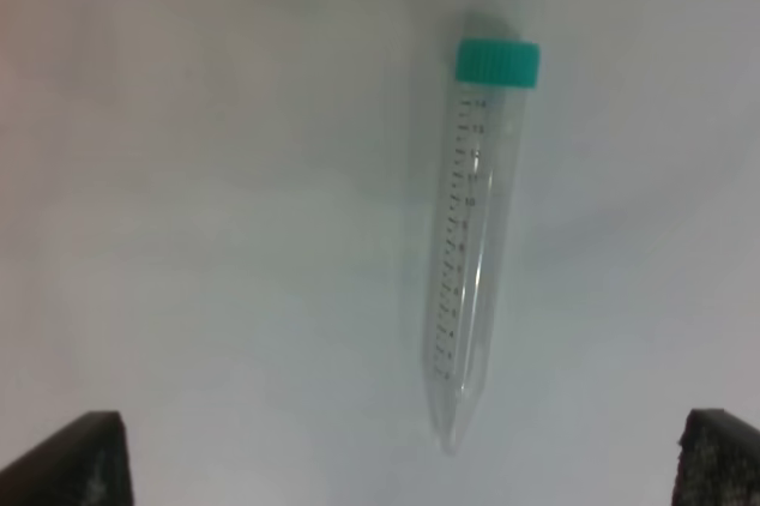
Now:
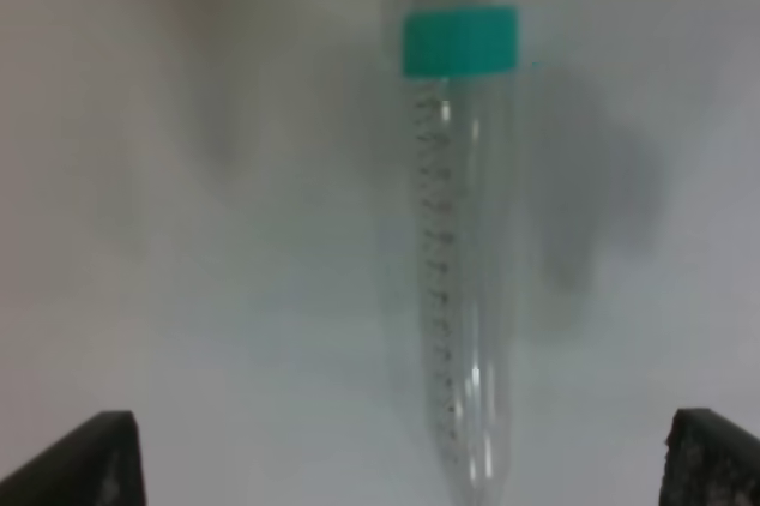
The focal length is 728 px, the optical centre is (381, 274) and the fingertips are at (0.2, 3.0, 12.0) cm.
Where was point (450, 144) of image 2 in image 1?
[485, 134]
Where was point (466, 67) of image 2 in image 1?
[505, 81]
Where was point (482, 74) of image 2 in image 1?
[514, 88]
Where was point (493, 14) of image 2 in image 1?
[525, 49]
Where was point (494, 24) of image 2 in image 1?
[526, 56]
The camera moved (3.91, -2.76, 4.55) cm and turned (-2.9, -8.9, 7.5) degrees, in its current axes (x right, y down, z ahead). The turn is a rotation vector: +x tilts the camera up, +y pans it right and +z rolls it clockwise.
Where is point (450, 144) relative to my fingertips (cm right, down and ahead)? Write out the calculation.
Same point in image 1: (485, 134)
Lens distortion: small
With the camera's turn undone = (485, 134) rotated by (2.9, 8.9, -7.5) degrees = (583, 69)
Shift in x = 583 − 450 = 133 px
Pixels from centre = 583 − 381 = 202 px
Depth = (focal length × move right − pixels from centre × move ahead) ÷ shift = (728 × 3.91 − 202 × 4.55) ÷ 133 = (2846.48 − 919.1) ÷ 133 = 1927.38 ÷ 133 = 14.5 cm
Right of the camera = (x − centre x) × depth ÷ focal length = (450 − 381) × 14.5 ÷ 728 = 1.4 cm
Down from the camera = (y − centre y) × depth ÷ focal length = (144 − 274) × 14.5 ÷ 728 = -2.6 cm
Offset = (right, down, depth) − fingertips = (1.4, -2.6, 14.5) − (0.2, 3.0, 12.0) = (1.2, -5.6, 2.5) cm
If I closed now, would that point be between the fingertips? no
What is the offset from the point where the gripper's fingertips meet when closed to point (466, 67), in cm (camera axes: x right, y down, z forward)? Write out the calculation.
Same point in image 1: (505, 81)
Lens distortion: small
With the camera's turn undone = (505, 81) rotated by (2.9, 8.9, -7.5) degrees = (597, 10)
Shift in x = 597 − 466 = 131 px
Pixels from centre = 597 − 381 = 216 px
Depth = (focal length × move right − pixels from centre × move ahead) ÷ shift = (728 × 3.91 − 216 × 4.55) ÷ 131 = (2846.48 − 982.8) ÷ 131 = 1863.68 ÷ 131 = 14.2 cm
Right of the camera = (x − centre x) × depth ÷ focal length = (466 − 381) × 14.2 ÷ 728 = 1.7 cm
Down from the camera = (y − centre y) × depth ÷ focal length = (67 − 274) × 14.2 ÷ 728 = -4.0 cm
Offset = (right, down, depth) − fingertips = (1.7, -4.0, 14.2) − (0.2, 3.0, 12.0) = (1.5, -7.0, 2.2) cm
If I closed now, would that point be between the fingertips? no
